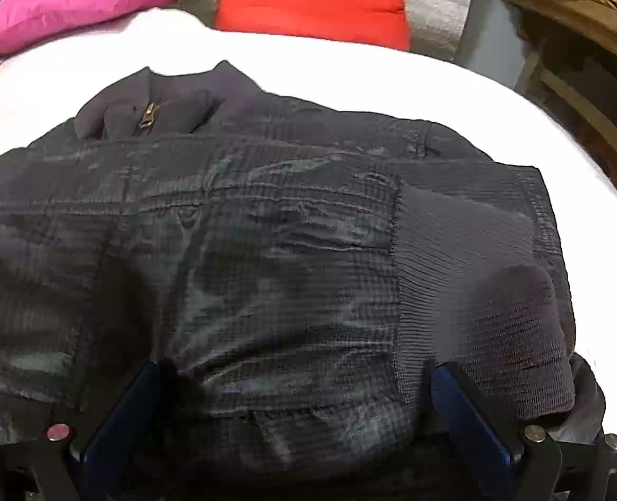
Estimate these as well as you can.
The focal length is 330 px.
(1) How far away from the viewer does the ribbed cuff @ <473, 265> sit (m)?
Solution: Roughly 0.128 metres
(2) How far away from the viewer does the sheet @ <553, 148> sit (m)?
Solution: Roughly 0.322 metres
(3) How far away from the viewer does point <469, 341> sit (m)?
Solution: Roughly 0.111 metres
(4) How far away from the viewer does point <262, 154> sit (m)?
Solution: Roughly 0.136 metres
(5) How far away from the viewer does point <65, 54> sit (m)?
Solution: Roughly 0.326 metres
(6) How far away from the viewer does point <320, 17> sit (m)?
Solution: Roughly 0.505 metres
